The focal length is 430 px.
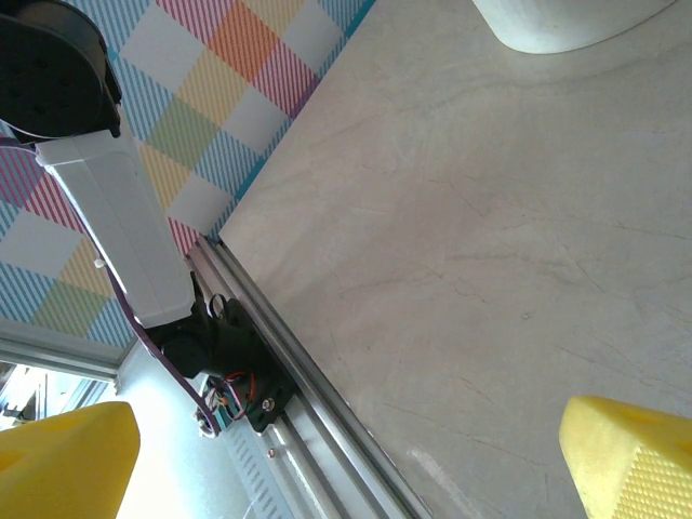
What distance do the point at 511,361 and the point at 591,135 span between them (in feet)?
0.65

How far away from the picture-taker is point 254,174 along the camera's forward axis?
77.1 cm

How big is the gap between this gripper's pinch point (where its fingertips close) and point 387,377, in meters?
0.31

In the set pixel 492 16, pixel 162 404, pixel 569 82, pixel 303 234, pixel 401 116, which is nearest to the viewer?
pixel 569 82

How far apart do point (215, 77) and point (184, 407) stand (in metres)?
0.50

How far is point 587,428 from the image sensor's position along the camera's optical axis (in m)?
0.09

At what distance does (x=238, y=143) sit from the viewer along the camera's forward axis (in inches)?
28.76

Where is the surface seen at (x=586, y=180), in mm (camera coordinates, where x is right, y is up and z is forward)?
(197, 65, 339)

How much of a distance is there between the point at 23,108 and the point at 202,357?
275 millimetres

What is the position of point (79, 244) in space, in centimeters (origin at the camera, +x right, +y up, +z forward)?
(-41.1, 2.5, 66.2)

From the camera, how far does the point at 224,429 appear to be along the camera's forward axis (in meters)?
0.51

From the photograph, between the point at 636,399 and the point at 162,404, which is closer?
the point at 636,399

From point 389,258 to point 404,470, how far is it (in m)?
0.20

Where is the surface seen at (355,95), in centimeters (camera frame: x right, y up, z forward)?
(2.1, 23.9, 61.4)

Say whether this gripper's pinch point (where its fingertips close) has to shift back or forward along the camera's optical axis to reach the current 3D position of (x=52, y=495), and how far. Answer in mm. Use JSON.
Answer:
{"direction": "back", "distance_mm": 25}

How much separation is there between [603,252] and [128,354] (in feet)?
2.51

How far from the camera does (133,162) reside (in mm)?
321

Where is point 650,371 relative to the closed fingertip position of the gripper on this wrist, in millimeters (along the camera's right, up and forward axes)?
(192, -34, 170)

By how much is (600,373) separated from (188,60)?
2.153 feet

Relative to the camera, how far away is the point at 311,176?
0.60m

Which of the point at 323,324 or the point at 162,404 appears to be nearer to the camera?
the point at 323,324

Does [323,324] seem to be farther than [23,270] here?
No

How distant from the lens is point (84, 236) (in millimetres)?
661

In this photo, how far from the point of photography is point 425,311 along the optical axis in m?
0.39

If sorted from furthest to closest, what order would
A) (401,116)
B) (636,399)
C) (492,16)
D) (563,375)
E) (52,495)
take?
(401,116), (492,16), (563,375), (636,399), (52,495)

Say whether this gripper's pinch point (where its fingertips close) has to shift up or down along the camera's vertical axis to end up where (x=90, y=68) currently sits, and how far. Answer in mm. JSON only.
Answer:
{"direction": "up", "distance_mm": 150}

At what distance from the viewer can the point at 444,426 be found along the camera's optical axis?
335 millimetres
